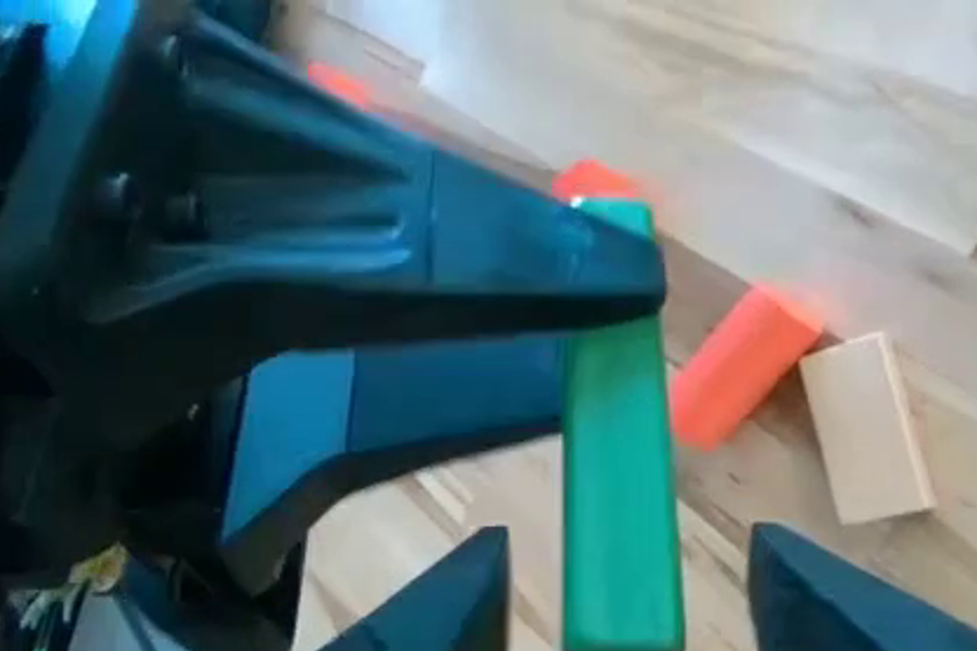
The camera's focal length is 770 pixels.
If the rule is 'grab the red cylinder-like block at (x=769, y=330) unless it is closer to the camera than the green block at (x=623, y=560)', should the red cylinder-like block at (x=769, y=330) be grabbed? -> Yes
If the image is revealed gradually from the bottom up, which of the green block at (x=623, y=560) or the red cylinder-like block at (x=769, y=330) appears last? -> The red cylinder-like block
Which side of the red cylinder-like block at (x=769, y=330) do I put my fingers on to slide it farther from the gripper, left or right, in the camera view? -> Left
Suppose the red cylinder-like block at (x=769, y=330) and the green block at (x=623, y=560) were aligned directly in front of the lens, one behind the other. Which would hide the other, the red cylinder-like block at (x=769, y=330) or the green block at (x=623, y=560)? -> The green block
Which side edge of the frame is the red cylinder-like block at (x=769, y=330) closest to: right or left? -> Right
